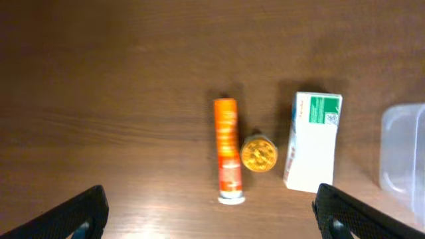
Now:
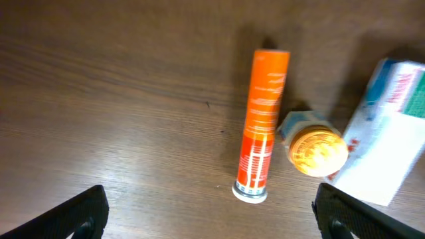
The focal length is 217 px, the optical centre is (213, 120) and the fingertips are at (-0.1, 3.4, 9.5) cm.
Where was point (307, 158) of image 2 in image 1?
[252, 159]
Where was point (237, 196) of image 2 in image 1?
[222, 202]
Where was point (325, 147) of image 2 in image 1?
[261, 149]
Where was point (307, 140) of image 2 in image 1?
[249, 147]
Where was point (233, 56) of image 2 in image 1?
[205, 107]
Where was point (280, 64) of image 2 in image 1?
[229, 106]
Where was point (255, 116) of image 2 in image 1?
[221, 140]
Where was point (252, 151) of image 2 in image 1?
[224, 165]
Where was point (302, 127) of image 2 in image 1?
[248, 141]
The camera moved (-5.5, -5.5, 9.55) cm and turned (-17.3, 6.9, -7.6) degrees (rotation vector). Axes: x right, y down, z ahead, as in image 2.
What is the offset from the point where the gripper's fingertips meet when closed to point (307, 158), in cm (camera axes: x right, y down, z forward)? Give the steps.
Match in image 1: (252, 159)
Lens distortion: small
Corrected for the turn = (252, 159) rotated by (17.3, -6.9, 7.6) degrees = (224, 96)
Shift in x = 224 - 307 = -83 px
Pixels from centre = 224 - 213 = 11 px
Depth = (focal length · move right - pixels from centre · move ahead) / shift = (217 · (-5.5) - 11 · 9.55) / (-83) = (-1193.5 - 105.05) / (-83) = -1298.55 / (-83) = 15.6 cm
Right of the camera = (x - centre x) · depth / focal length = (307 - 213) · 15.6 / 217 = 6.8 cm
Down from the camera = (y - centre y) · depth / focal length = (158 - 120) · 15.6 / 217 = 2.7 cm
Offset = (right, down, depth) - fingertips = (6.8, 2.7, 15.6) - (-0.1, 3.4, 9.5) = (6.9, -0.7, 6.1) cm
Between the fingers? no
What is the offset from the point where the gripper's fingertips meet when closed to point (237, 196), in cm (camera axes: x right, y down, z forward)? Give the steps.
Match in image 1: (222, 202)
Lens distortion: small
Corrected for the turn = (222, 202) rotated by (17.3, -6.9, 7.6) degrees = (190, 132)
Shift in y = 132 - 196 = -64 px
Pixels from centre = 132 - 120 = 12 px
Depth = (focal length · move down - pixels from centre · move ahead) / shift = (217 · (-5.5) - 12 · 9.55) / (-64) = (-1193.5 - 114.6) / (-64) = -1308.1 / (-64) = 20.4 cm
Right of the camera = (x - centre x) · depth / focal length = (237 - 213) · 20.4 / 217 = 2.3 cm
Down from the camera = (y - centre y) · depth / focal length = (196 - 120) · 20.4 / 217 = 7.1 cm
Offset = (right, down, depth) - fingertips = (2.3, 7.1, 20.4) - (-0.1, 3.4, 9.5) = (2.4, 3.7, 10.9) cm
Between the fingers? no
